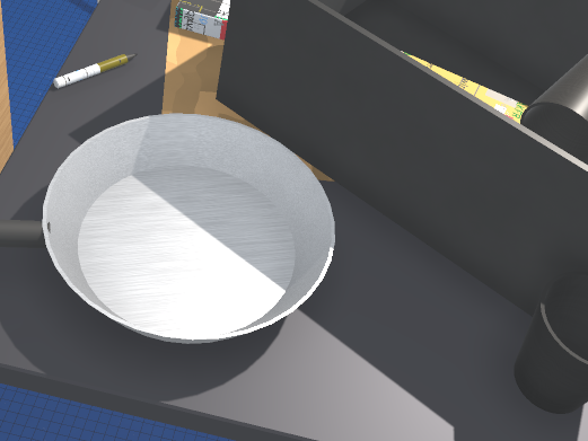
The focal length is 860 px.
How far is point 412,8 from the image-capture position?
102.1cm

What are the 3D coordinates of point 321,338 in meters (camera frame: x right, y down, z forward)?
(0.022, 0.097, 0.711)

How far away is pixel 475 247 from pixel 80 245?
13.42 inches

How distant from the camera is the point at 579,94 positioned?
0.80 metres

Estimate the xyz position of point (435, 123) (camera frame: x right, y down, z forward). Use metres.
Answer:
(0.117, -0.080, 0.709)

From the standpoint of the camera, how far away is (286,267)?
2.444ft

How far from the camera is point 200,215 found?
30.11 inches

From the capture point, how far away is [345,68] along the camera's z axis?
0.74 meters

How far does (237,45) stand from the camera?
31.73 inches

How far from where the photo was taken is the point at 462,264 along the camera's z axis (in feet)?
2.57

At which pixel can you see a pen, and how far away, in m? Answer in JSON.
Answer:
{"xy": [93, 70], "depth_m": 0.854}

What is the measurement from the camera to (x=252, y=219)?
773 millimetres

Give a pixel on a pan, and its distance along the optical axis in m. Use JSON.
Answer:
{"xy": [165, 227], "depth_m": 0.750}
